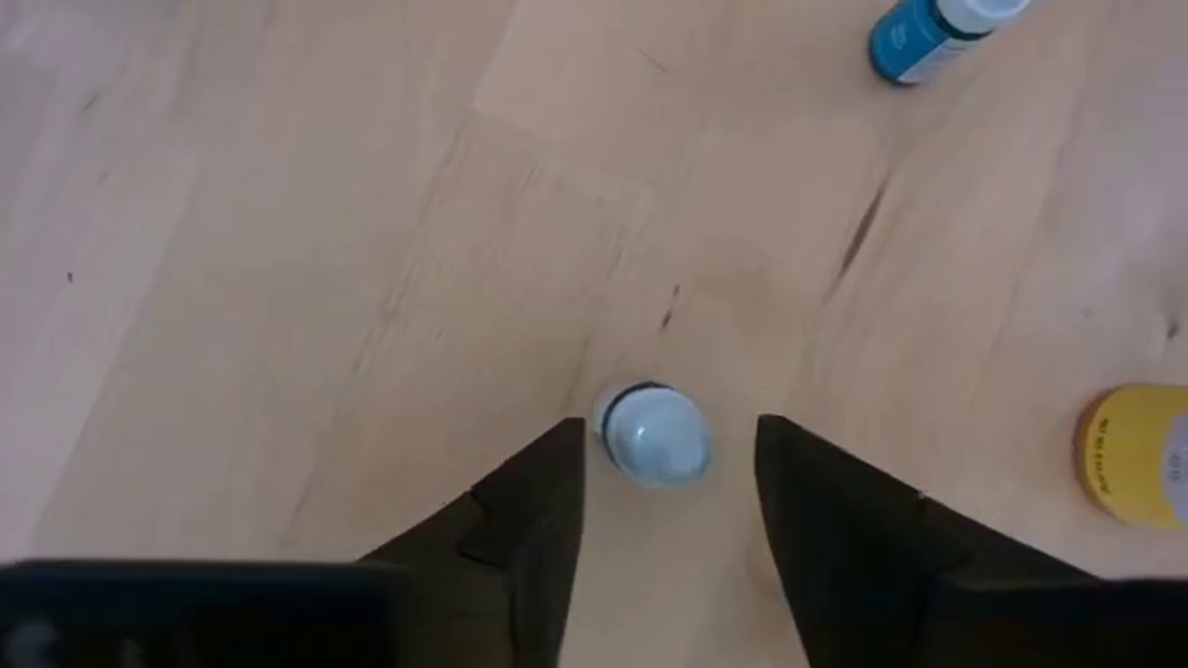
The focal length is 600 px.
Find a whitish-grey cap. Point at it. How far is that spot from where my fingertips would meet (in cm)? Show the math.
Where the fingertips would meet: at (655, 446), depth ≈ 11.0 cm
Whitish-grey cap: at (648, 433), depth ≈ 11.8 cm
Forward = object depth − fingertip depth = 11.8 − 11.0 = 0.8 cm
Right of the fingertips ≈ 0.0 cm
Down from the fingertips ≈ -0.1 cm
Distance = √(forward² + right² + down²) = √(0.8² + 0.0² + (-0.1)²) = 0.8 cm
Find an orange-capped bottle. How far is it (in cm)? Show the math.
Pixel: (1135, 455)
Opposite edges: (1131, 385), (1131, 522)
Apparent span = 522 − 385 = 137 px
Actual span ≈ 3.4 cm
Distance = focal length × actual span / apparent span = 600 × 3.4 / 137 = 14.9 cm
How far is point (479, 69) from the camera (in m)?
0.14
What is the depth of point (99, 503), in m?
0.12
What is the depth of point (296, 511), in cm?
12.8
